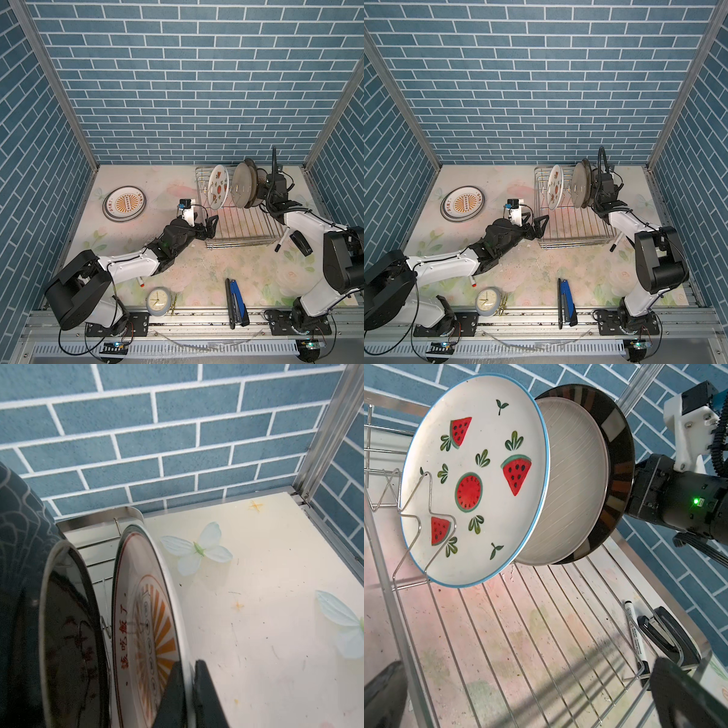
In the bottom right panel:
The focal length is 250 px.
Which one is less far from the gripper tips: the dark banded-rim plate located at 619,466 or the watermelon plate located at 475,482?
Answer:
Closest is the watermelon plate.
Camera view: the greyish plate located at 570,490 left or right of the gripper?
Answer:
Right, I think.
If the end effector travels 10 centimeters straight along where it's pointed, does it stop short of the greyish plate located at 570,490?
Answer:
yes
